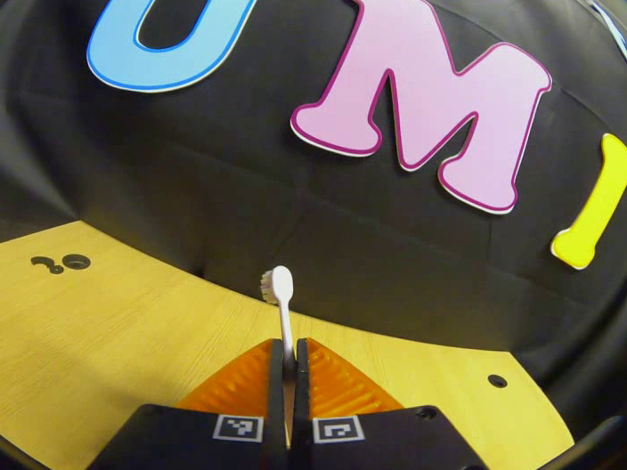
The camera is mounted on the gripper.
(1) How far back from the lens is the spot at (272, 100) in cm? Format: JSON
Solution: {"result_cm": 31.0}
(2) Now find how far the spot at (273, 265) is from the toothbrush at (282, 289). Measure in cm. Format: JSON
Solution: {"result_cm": 28.7}
